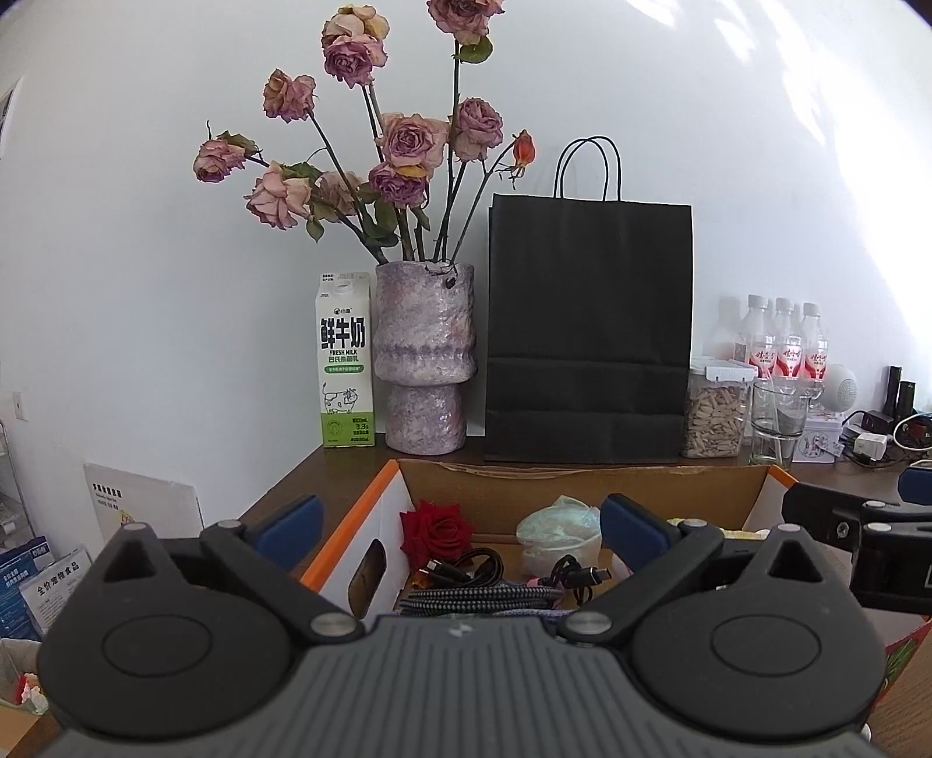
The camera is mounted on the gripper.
Input: How far from the cardboard box at (360, 569) is the milk carton at (344, 338) (cm)?
Output: As the crow flies, the milk carton at (344, 338) to the cardboard box at (360, 569) is 37.0 cm.
Input: Guess how far the milk carton at (344, 338) is from the lens. Give it in cm.
Output: The milk carton at (344, 338) has a depth from the camera of 54.6 cm.
Input: Along whichever side is longest, how long is the milk carton at (344, 338) (cm)?
Output: The maximum extent of the milk carton at (344, 338) is roughly 23.3 cm.
Input: Which is nearest the camera out of the cardboard box at (360, 569) and the black paper bag at (590, 283)?
Output: Comparing the cardboard box at (360, 569) and the black paper bag at (590, 283), the smaller distance from the camera belongs to the cardboard box.
